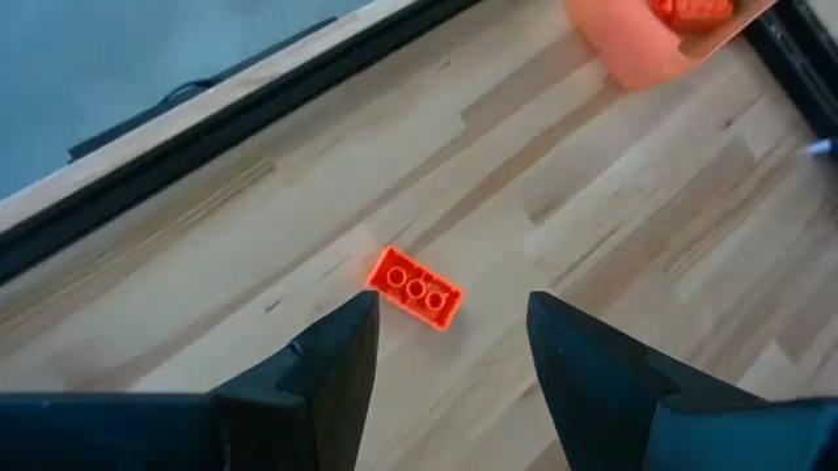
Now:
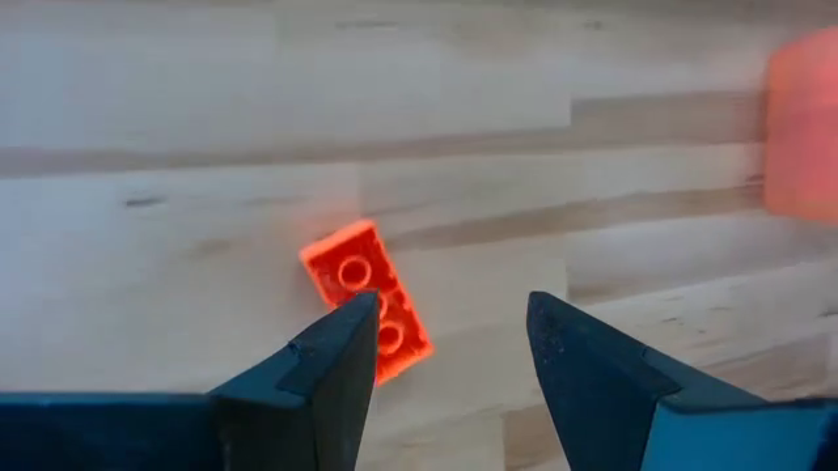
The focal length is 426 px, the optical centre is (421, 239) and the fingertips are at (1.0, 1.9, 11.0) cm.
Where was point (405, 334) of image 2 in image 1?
[444, 294]
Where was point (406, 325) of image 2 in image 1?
[442, 289]
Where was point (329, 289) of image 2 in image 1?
[390, 291]
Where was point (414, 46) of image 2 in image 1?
[359, 143]
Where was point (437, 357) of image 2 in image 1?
[473, 299]
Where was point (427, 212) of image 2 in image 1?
[419, 222]
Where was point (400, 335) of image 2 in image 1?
[441, 297]
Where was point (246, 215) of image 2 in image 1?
[325, 281]
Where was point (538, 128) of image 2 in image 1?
[451, 140]
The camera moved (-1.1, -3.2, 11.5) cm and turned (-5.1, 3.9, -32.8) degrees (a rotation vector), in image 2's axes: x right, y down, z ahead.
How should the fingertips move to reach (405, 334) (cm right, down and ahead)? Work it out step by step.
Same point in image 1: (444, 294)
Lens distortion: small
With the camera's turn undone = (444, 294) rotated by (5.1, -3.9, 32.8) degrees = (394, 253)
Parallax in y = 253 − 334 = -81 px
Pixels from centre = 253 − 239 = 14 px
Depth = (focal length × move down − pixels from centre × move ahead) ÷ parallax = (426 × (-3.2) − 14 × 11.5) ÷ (-81) = (-1363.2 − 161) ÷ (-81) = -1524.2 ÷ (-81) = 18.8 cm
Right of the camera = (x − centre x) × depth ÷ focal length = (405 − 421) × 18.8 ÷ 426 = -0.7 cm
Down from the camera = (y − centre y) × depth ÷ focal length = (334 − 239) × 18.8 ÷ 426 = 4.2 cm
From the fingertips = (right, down, depth) − fingertips = (-0.7, 4.2, 18.8) − (1.0, 1.9, 11.0) = (-1.7, 2.3, 7.8) cm
Would closing now pinch that exact spot? no
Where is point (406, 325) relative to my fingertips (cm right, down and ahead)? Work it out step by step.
Same point in image 1: (442, 289)
Lens distortion: small
With the camera's turn undone = (442, 289) rotated by (5.1, -3.9, 32.8) degrees = (395, 248)
Parallax in y = 248 − 325 = -77 px
Pixels from centre = 248 − 239 = 9 px
Depth = (focal length × move down − pixels from centre × move ahead) ÷ parallax = (426 × (-3.2) − 9 × 11.5) ÷ (-77) = (-1363.2 − 103.5) ÷ (-77) = -1466.7 ÷ (-77) = 19.0 cm
Right of the camera = (x − centre x) × depth ÷ focal length = (406 − 421) × 19.0 ÷ 426 = -0.7 cm
Down from the camera = (y − centre y) × depth ÷ focal length = (325 − 239) × 19.0 ÷ 426 = 3.8 cm
From the fingertips = (right, down, depth) − fingertips = (-0.7, 3.8, 19.0) − (1.0, 1.9, 11.0) = (-1.7, 1.9, 8.0) cm
Would closing now pinch that exact spot? no
